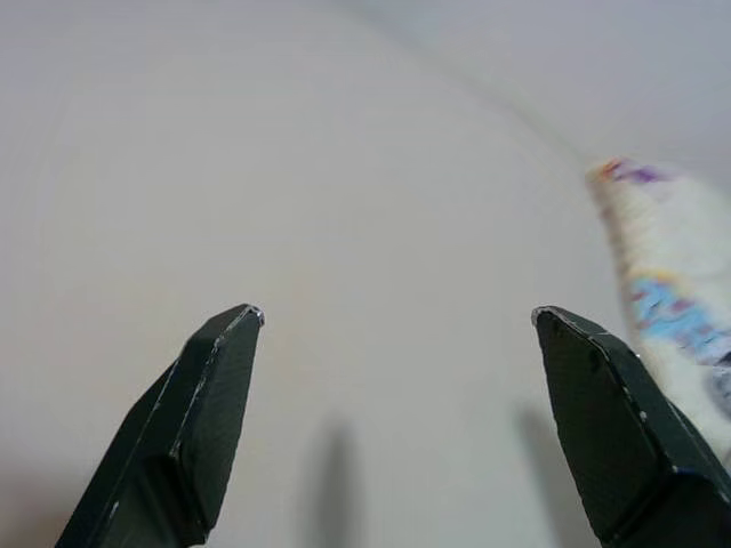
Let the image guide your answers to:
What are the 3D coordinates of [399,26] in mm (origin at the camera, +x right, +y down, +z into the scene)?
(58, -469, 879)

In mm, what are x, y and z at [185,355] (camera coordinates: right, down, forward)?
(-31, 14, 79)

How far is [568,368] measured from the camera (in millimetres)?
93

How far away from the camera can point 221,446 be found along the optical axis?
0.08 m

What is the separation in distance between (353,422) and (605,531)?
4.70 inches

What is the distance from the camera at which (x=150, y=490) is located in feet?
0.21

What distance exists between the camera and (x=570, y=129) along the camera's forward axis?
0.91 m

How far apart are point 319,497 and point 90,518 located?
0.12 meters

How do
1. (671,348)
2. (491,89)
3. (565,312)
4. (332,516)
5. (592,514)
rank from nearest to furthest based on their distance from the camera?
(592,514)
(565,312)
(332,516)
(671,348)
(491,89)

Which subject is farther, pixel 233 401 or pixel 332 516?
pixel 332 516

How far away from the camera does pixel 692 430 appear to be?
6.9cm

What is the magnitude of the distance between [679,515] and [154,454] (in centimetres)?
7.4

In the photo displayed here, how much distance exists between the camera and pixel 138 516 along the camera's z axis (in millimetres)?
62

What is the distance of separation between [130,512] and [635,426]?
73 millimetres

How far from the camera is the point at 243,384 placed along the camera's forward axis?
9.6 centimetres

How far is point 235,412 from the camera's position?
3.52 inches

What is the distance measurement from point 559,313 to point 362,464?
0.11m

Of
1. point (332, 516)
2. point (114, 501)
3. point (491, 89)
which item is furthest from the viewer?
point (491, 89)

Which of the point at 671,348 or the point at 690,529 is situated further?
the point at 671,348

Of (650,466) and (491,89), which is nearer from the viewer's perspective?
(650,466)

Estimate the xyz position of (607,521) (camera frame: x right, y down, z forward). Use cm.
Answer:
(3.9, 4.1, 7.6)

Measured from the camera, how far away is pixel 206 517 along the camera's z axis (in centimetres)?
7.4

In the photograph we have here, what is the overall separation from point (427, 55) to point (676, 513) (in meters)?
0.95
